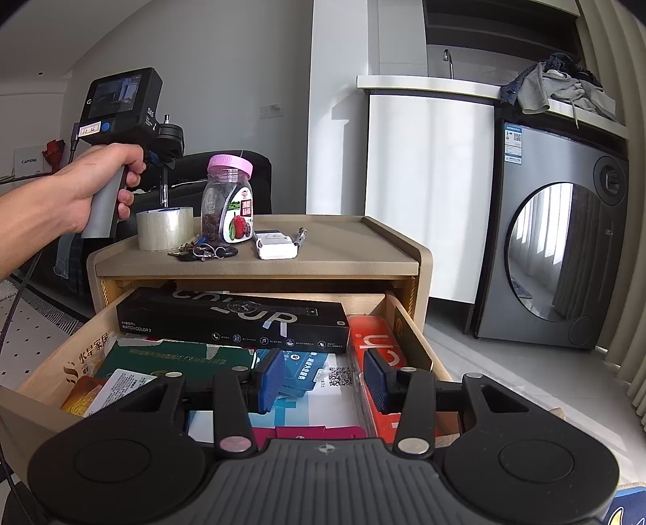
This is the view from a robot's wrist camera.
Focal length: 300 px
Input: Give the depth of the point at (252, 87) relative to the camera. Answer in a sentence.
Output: I'd estimate 160.3 cm.
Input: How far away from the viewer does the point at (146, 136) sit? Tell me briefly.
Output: Roughly 24.0 cm.
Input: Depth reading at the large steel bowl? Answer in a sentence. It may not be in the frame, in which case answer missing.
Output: missing
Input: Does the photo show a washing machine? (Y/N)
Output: Y
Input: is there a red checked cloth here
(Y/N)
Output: N
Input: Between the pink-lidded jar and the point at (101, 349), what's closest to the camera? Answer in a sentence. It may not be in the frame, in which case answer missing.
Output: The point at (101, 349) is nearer the lens.
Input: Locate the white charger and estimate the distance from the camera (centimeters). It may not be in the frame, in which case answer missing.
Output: (275, 244), 32.5 cm
